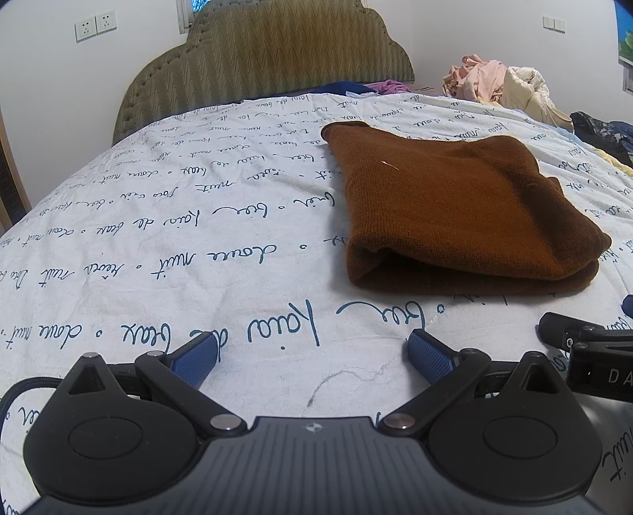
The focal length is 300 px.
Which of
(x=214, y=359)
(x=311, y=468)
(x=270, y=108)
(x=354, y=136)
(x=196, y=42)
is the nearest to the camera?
(x=311, y=468)

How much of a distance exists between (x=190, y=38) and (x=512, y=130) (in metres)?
1.216

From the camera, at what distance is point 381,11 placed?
1489mm

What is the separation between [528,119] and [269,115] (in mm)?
573

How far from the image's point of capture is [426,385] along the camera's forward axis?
122mm

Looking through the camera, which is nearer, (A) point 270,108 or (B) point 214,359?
(B) point 214,359

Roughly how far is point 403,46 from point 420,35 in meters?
0.201

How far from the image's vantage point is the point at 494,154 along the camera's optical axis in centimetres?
23.6

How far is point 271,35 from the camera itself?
111.0 cm

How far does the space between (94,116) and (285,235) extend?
1153mm

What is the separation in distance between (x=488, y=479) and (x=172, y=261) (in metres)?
0.217

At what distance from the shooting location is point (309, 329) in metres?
0.151

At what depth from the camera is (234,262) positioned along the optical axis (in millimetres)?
195

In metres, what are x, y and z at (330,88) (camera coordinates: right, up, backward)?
(0.073, 0.734, -1.101)

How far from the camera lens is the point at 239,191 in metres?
0.285

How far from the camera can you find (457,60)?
1667mm

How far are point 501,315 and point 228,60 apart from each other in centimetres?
137.6

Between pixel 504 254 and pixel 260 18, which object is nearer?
pixel 504 254

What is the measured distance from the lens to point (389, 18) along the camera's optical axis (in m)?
1.563

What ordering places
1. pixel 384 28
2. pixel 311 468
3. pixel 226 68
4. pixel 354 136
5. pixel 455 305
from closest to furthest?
pixel 311 468 → pixel 455 305 → pixel 354 136 → pixel 226 68 → pixel 384 28

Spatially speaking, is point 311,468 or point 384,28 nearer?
point 311,468

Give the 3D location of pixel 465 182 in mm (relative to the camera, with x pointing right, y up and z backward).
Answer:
(117, 62, -200)

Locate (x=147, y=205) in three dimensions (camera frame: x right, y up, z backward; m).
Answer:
(-0.176, 0.062, -0.278)
